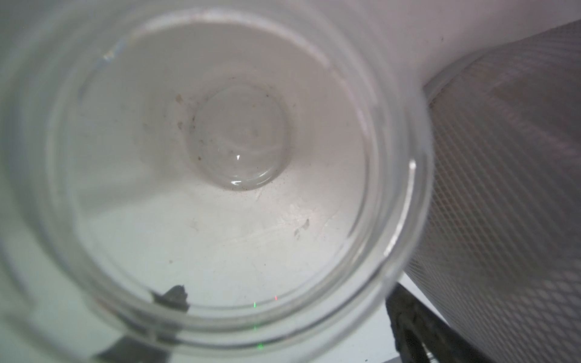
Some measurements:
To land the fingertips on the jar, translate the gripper 4.5 centimetres to the left, 5.0 centimetres up and 6.4 centimetres forward.
